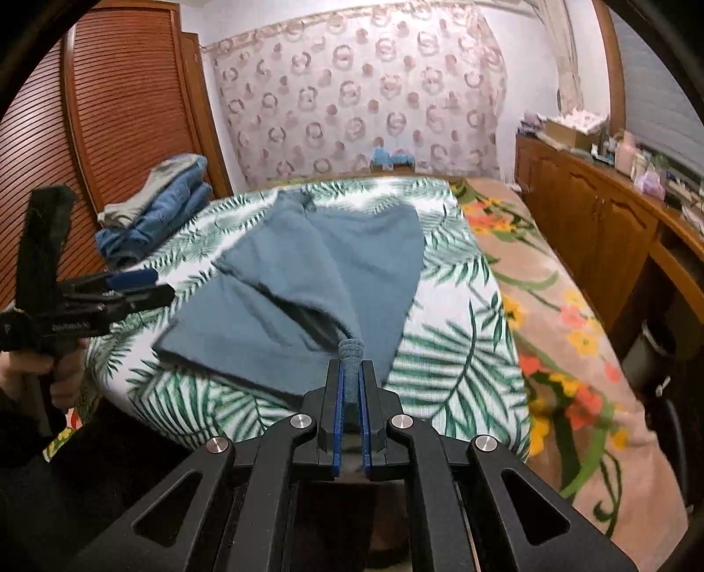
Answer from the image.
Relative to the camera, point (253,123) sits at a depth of 1.8 metres.
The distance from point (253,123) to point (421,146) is 1.3 metres.
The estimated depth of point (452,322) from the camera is 0.2 metres.
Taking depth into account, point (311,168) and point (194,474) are 2.3 metres apart.
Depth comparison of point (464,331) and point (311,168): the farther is point (311,168).
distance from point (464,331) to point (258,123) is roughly 2.3 metres
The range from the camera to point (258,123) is 1.8 metres.
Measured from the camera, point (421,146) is 1.7 metres away.
